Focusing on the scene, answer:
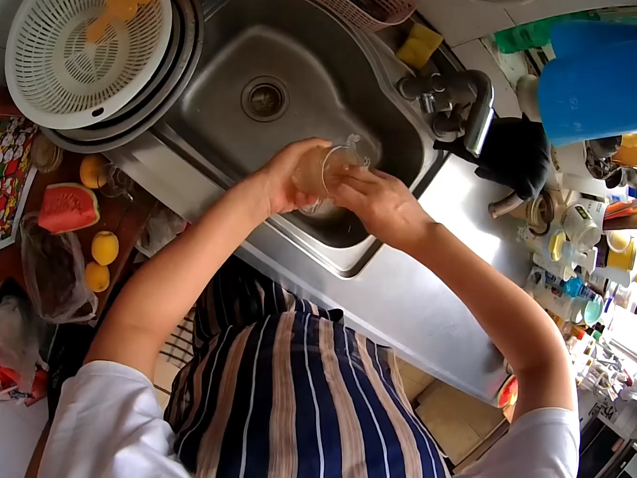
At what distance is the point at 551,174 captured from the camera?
470mm

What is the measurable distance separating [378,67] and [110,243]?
0.654m

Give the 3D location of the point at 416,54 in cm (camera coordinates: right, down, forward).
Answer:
(18.5, -33.9, 42.9)

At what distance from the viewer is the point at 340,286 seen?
57.1 centimetres

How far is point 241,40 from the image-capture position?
51.0 cm

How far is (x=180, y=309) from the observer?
280 mm

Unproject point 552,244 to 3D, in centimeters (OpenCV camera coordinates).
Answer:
(54.5, 1.6, 50.4)

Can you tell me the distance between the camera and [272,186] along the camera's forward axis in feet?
1.113

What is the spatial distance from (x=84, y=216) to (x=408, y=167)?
26.87 inches

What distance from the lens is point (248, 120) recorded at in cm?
59.4

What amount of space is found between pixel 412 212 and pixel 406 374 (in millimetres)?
1847

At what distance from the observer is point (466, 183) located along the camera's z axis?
1007 mm

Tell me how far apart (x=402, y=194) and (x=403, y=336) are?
1.424ft

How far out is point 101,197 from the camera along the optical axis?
0.480 metres

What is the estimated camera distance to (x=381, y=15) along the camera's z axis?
397 mm

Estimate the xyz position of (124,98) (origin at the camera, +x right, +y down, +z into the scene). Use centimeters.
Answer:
(-21.8, -15.8, 24.1)
